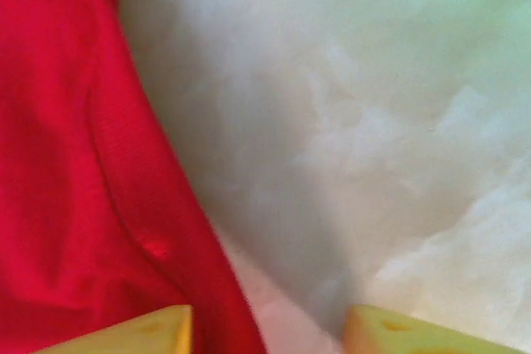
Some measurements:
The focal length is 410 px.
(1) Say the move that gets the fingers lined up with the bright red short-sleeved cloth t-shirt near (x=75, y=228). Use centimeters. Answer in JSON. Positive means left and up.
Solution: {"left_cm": 5.0, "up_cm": 1.5}
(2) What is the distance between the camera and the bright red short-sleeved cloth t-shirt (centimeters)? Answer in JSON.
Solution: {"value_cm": 10.2}
